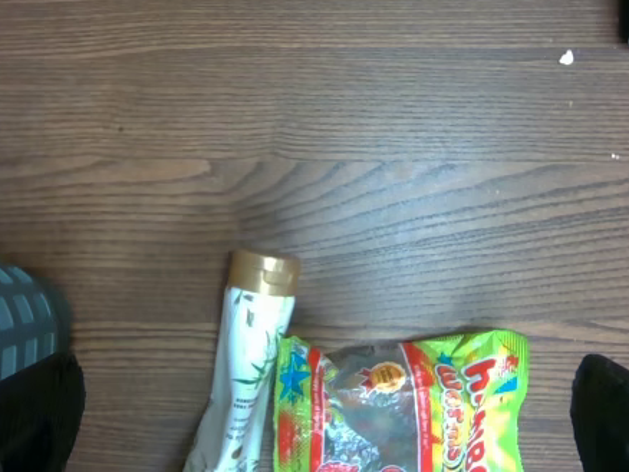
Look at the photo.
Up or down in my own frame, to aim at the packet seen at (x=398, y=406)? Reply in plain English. It's down.
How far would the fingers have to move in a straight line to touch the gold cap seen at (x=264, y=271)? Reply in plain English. 0.210 meters, roughly.
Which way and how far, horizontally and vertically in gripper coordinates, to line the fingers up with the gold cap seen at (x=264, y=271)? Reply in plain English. Shift 0.037 meters to the left and 0.094 meters down.
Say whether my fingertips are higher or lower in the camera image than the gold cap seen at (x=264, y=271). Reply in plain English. In the camera image, the fingertips appear lower than the gold cap seen at (x=264, y=271).
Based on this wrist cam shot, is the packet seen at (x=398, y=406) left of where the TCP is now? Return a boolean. false
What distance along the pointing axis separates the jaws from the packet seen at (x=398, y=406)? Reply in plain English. 0.148 meters in the pointing direction.
